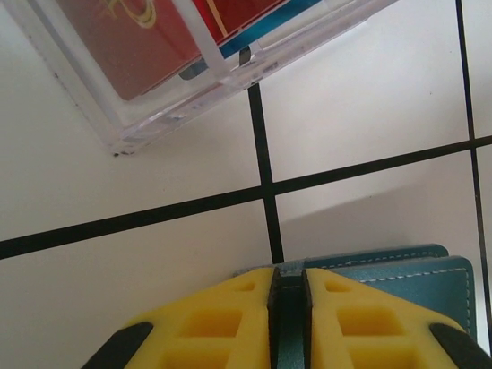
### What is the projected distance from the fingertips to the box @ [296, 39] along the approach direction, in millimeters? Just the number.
47

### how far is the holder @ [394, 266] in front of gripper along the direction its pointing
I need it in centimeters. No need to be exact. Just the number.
1

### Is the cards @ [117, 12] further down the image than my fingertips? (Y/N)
N

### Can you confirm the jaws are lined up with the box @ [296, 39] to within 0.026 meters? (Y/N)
N

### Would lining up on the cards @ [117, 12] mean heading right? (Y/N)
N

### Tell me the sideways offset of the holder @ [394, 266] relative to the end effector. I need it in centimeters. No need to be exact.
right: 3

